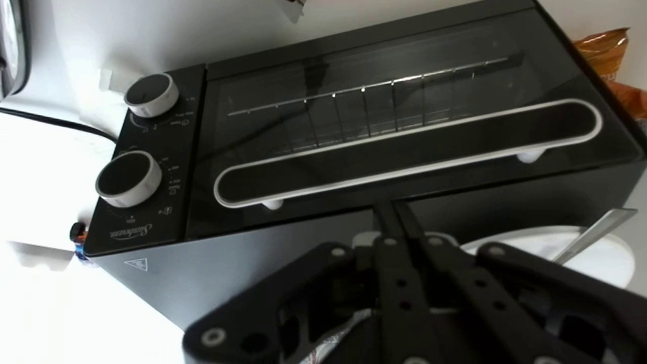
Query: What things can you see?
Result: A toaster oven, a white dish, a utensil, an orange packet and gripper fingers.
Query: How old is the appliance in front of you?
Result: I can't tell its age from a photo.
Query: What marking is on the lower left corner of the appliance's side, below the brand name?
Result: A small warning triangle.
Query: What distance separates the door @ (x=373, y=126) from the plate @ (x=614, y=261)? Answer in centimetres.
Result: Around 18 cm.
